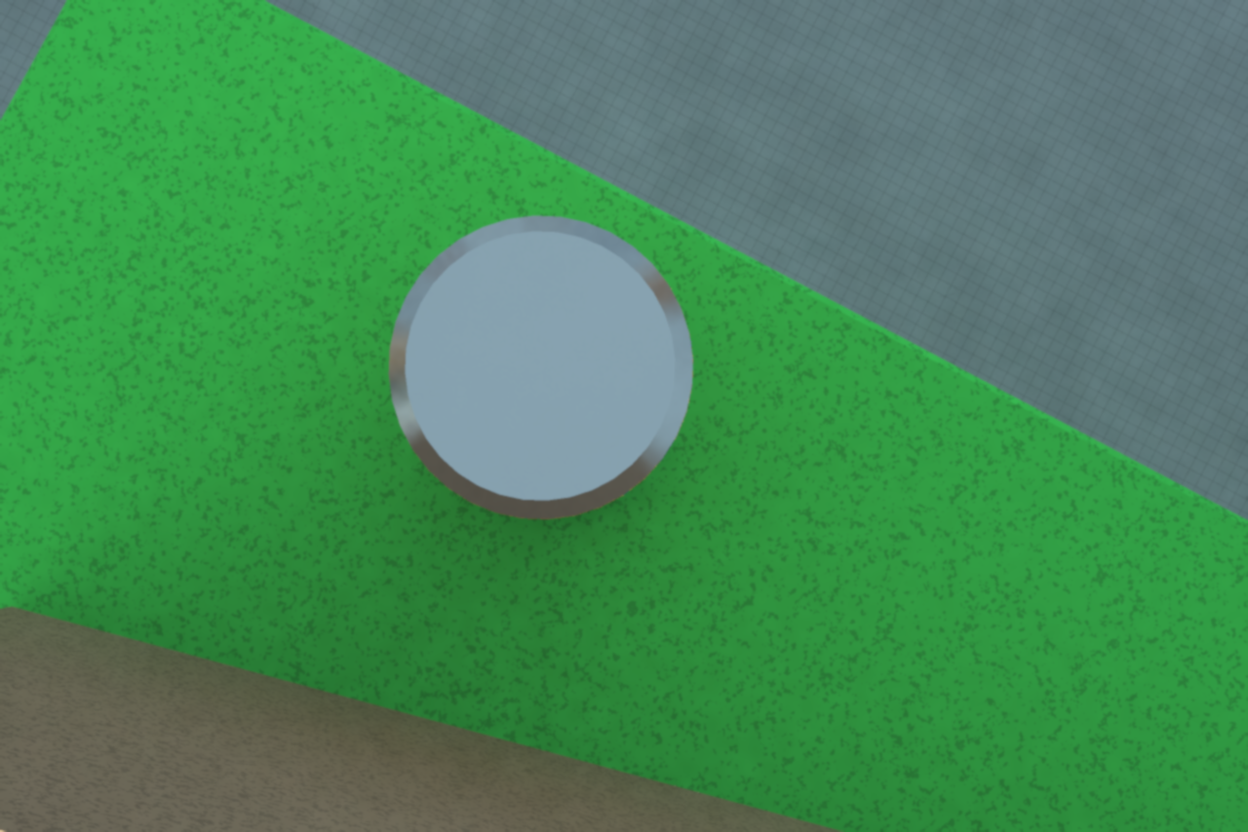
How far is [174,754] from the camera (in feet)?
1.171

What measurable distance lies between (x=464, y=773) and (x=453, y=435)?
3.85 inches

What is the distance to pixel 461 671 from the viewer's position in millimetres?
491

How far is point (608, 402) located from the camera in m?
0.372

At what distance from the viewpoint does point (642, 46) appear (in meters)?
1.154

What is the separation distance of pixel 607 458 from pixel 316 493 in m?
0.148

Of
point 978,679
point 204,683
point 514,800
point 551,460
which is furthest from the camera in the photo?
point 978,679

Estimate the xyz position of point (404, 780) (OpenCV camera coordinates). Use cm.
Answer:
(-5.0, 8.3, 39.4)

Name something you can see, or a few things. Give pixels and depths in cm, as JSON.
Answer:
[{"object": "can", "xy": [540, 367], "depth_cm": 37.2}]

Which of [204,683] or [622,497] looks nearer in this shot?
[204,683]

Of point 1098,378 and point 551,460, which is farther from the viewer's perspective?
point 1098,378

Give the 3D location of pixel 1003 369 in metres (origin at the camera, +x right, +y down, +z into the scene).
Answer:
(0.251, -0.031, 1.147)

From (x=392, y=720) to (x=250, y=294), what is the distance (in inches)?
5.01

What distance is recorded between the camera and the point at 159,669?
452 mm

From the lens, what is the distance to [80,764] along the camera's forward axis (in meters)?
0.327

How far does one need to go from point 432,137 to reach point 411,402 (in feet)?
0.483

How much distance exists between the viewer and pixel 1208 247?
1.151m

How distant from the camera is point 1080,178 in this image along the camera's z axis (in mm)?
1153
